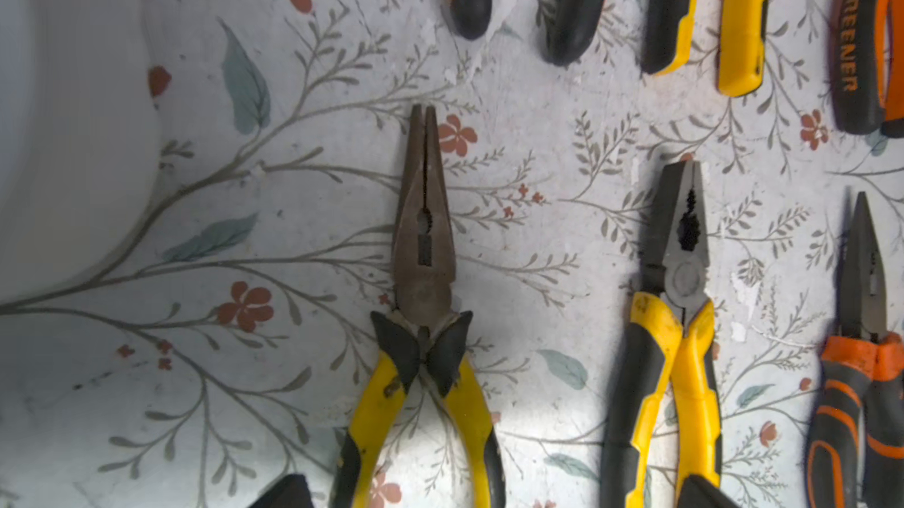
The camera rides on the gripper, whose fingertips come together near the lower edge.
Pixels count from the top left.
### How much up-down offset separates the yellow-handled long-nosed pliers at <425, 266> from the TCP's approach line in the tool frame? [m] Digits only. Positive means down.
-0.036

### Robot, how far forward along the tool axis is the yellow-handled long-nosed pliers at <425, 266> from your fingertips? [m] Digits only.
0.048

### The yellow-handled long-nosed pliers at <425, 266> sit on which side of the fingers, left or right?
left

